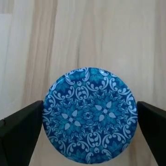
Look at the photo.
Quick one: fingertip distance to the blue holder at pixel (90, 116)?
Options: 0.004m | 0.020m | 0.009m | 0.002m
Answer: 0.020m
